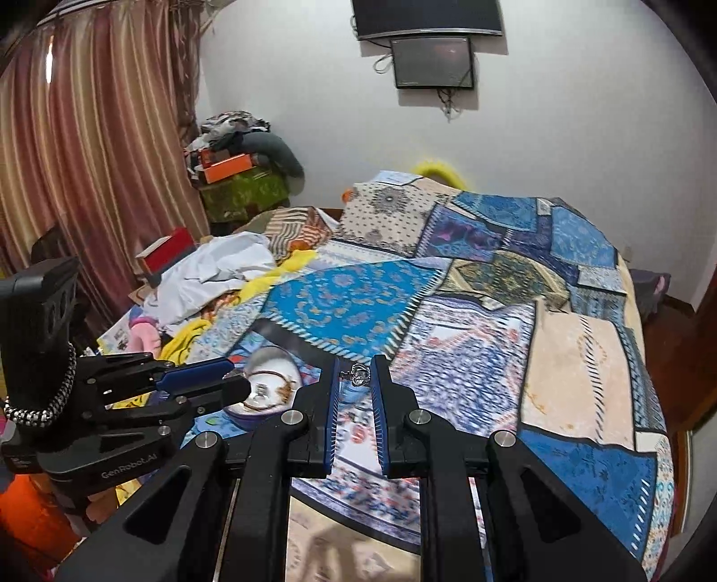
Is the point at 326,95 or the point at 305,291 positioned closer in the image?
the point at 305,291

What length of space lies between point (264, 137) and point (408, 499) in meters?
1.775

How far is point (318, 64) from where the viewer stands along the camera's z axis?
1200 millimetres

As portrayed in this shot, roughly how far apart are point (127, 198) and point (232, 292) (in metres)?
1.339

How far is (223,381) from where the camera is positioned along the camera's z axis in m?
0.155

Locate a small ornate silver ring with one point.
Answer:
(360, 375)

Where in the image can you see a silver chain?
(40, 409)

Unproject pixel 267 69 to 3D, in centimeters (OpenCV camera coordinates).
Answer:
(-54.5, -151.2, 131.6)

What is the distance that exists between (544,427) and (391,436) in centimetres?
21.9

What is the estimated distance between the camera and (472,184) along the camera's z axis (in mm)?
1309

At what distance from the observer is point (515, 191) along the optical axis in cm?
120.9

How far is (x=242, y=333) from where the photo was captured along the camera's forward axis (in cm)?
41.2

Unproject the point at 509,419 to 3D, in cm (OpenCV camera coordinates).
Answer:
(14.5, 11.1, 20.2)

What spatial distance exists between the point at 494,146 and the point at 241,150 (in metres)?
1.413

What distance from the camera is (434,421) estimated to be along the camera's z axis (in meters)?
0.076

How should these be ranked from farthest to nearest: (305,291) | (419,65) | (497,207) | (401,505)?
1. (419,65)
2. (497,207)
3. (305,291)
4. (401,505)

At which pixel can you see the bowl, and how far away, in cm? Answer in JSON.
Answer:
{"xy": [274, 357], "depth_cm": 32.8}

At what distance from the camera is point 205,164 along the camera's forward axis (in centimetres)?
141.8

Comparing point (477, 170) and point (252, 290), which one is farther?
point (477, 170)

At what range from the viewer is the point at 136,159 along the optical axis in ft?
4.082
